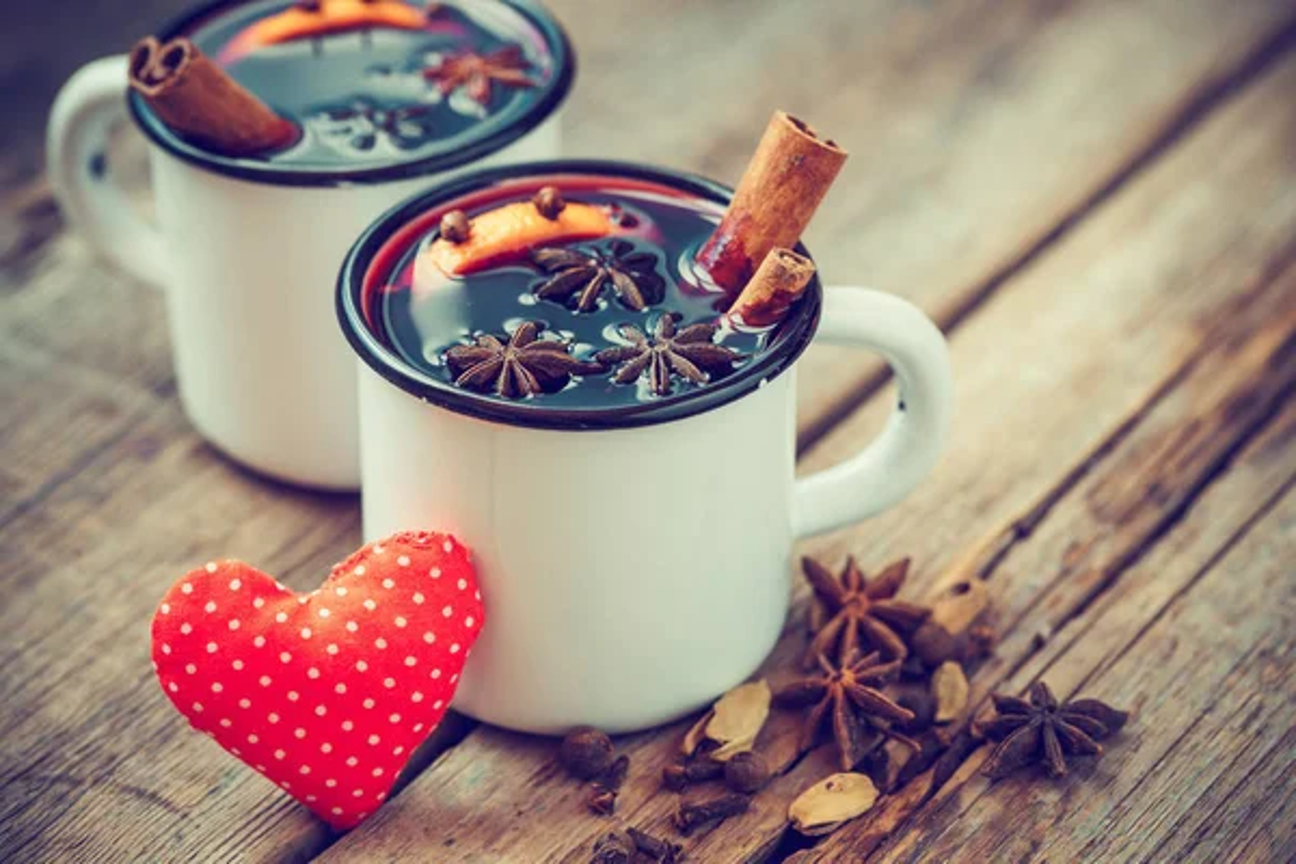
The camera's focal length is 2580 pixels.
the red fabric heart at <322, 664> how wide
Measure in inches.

2.1

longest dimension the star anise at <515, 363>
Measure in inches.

1.0

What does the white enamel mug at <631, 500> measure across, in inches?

3.9

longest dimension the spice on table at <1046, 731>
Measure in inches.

1.0

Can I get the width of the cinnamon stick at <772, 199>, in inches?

0.6

